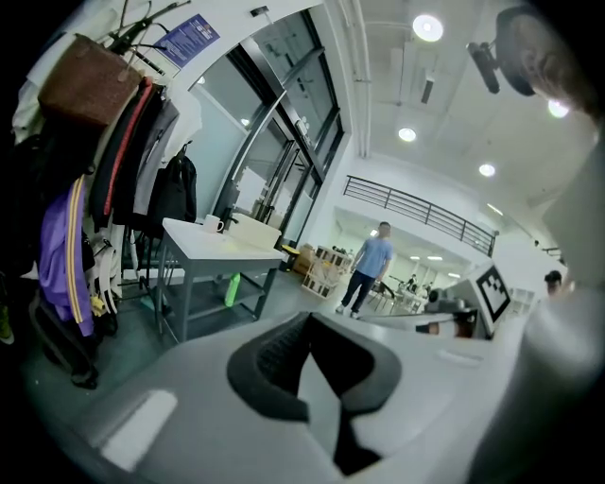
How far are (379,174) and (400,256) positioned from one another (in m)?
2.610

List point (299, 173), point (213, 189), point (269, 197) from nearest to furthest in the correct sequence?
point (213, 189) → point (269, 197) → point (299, 173)

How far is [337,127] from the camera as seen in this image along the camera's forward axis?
124.20 inches

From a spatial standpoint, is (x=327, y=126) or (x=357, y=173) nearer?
(x=327, y=126)

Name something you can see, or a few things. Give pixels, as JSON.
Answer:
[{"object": "table", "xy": [214, 247]}]

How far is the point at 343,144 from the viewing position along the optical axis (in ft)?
10.932

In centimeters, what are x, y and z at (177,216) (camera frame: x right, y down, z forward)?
(-71.6, -14.7, 64.6)

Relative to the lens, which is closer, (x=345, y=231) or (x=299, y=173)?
(x=299, y=173)

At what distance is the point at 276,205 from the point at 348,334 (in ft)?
8.068

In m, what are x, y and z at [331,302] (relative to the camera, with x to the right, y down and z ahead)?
(0.449, 0.979, 2.188)

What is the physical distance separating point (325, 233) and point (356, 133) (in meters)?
3.056

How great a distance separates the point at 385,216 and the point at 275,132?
11.486 ft

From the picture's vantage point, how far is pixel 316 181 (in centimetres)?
329.7

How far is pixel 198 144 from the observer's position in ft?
3.334

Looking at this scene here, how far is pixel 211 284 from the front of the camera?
800 millimetres

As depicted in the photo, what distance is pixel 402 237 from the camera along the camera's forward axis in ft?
12.019

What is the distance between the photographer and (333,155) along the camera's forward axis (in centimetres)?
337.7

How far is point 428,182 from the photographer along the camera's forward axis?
329.3 cm
